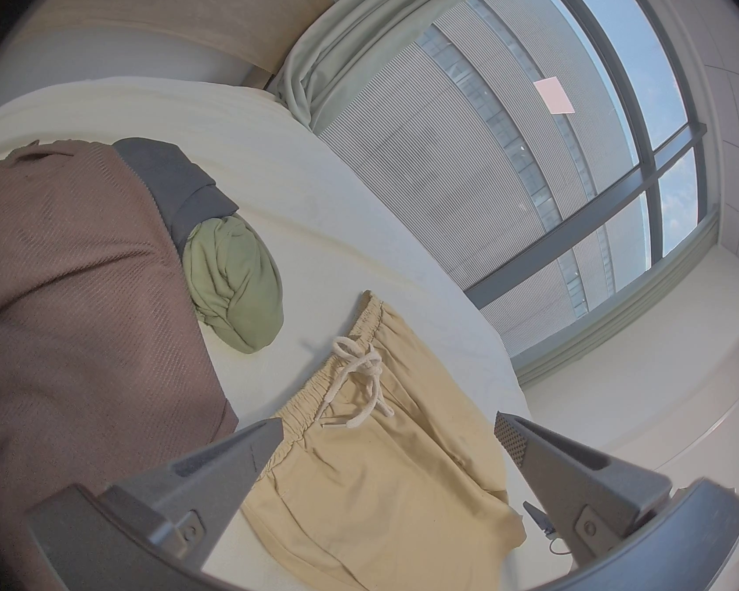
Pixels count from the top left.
Query: Which is the far one, point (440,331) or point (224,478)?
A. point (440,331) B. point (224,478)
Result: A
Query: How much distance separates the camera from point (520,392)?
A. 203.8 centimetres B. 50.0 centimetres C. 411.2 centimetres D. 101.0 centimetres
Result: D
Query: Distance of point (224,478) relative to point (440,331)?
A. 56.7 centimetres B. 413.6 centimetres C. 213.2 centimetres D. 109.9 centimetres
Result: A
